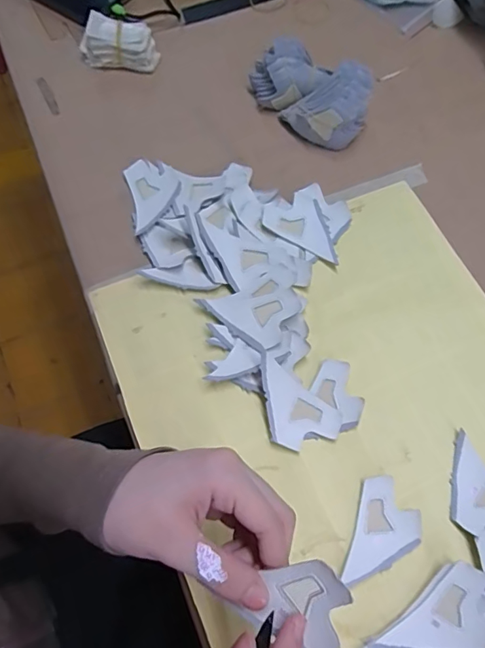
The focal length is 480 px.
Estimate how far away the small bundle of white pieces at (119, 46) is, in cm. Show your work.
Opposite edges: (81, 38), (160, 56)
True size ≈ 8.5 cm
Apparent size = √((160 - 81)² + (56 - 38)²) = 81 px
Depth = focal length · true size / apparent size = 480 · 8.5 / 81 = 50.4 cm
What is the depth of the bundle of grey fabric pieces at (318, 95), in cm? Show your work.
Opposite edges: (250, 72), (366, 115)
True size ≈ 12.2 cm
Apparent size = √((366 - 250)² + (115 - 72)²) = 124 px
Depth = focal length · true size / apparent size = 480 · 12.2 / 124 = 47.2 cm
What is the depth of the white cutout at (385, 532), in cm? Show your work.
Opposite edges: (378, 476), (352, 586)
True size ≈ 8.2 cm
Apparent size = √((378 - 352)² + (586 - 476)²) = 113 px
Depth = focal length · true size / apparent size = 480 · 8.2 / 113 = 34.8 cm
